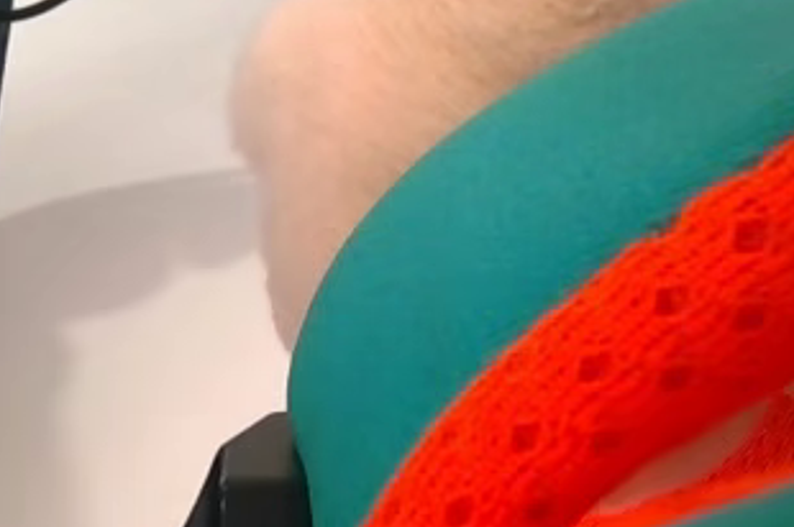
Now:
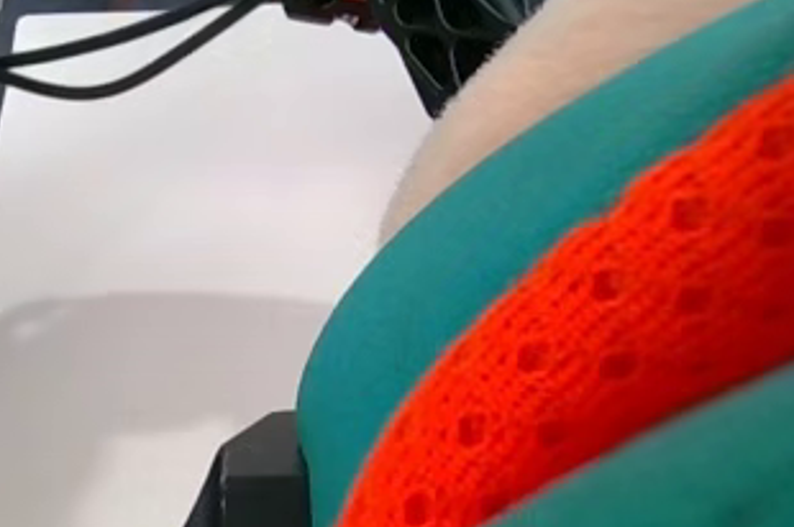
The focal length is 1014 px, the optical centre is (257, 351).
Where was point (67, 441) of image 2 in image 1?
[88, 382]
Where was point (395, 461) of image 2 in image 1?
moved
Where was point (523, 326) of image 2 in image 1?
moved
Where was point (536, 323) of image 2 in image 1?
moved
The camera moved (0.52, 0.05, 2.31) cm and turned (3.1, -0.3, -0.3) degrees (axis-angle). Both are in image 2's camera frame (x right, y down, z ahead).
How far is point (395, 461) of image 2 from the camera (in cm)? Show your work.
In image 1: it moved, so can't triangulate
Estimated depth ~ 6.2 cm
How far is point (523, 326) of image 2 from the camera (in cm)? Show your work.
In image 1: it moved, so can't triangulate
Estimated depth ~ 5.9 cm
